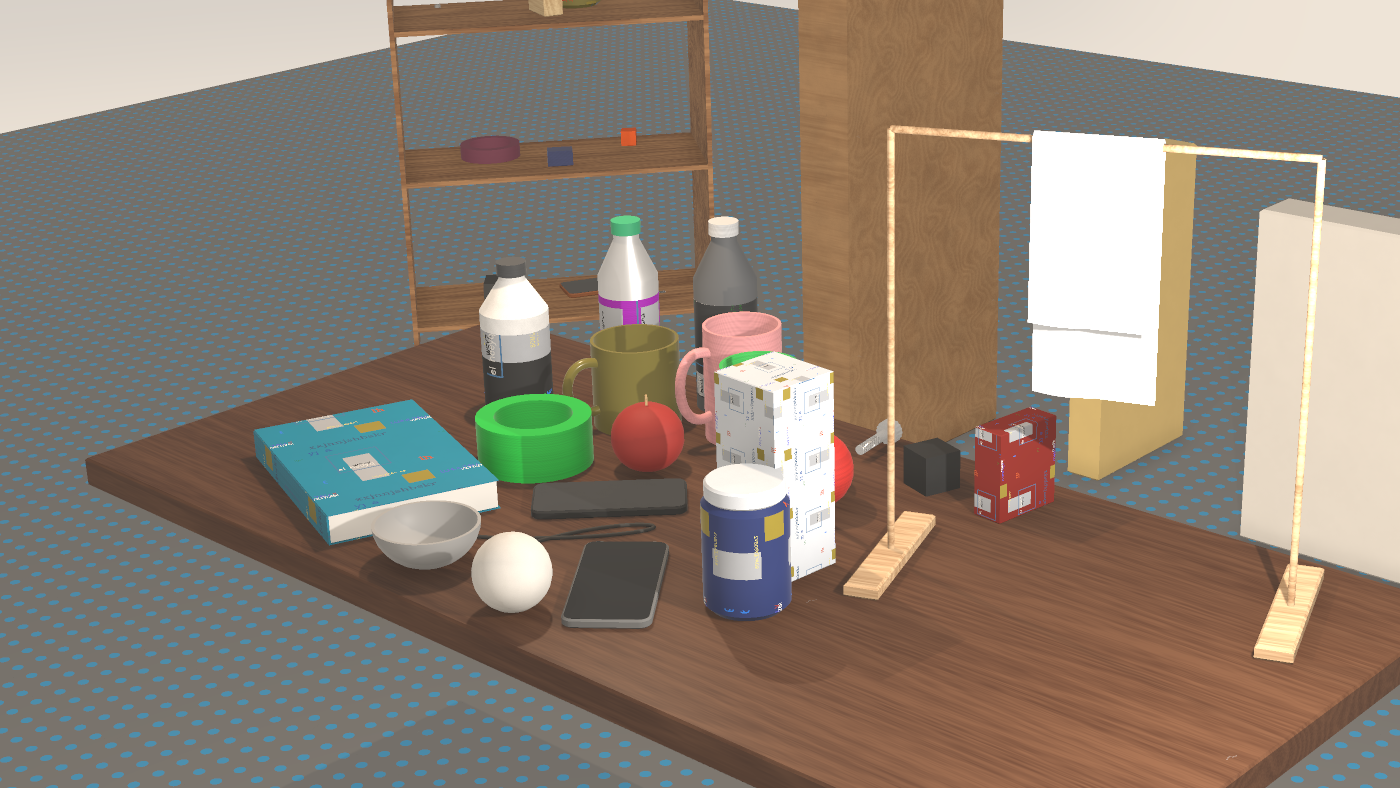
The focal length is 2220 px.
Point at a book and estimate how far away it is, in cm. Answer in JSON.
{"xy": [370, 467], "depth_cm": 206.9}
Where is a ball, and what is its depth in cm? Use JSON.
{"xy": [511, 572], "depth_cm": 180.1}
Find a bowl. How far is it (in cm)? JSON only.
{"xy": [426, 533], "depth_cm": 196.9}
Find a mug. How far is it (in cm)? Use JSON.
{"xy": [629, 370], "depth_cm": 216.9}
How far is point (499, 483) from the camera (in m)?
2.096
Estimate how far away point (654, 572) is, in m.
1.884
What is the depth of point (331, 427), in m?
2.167
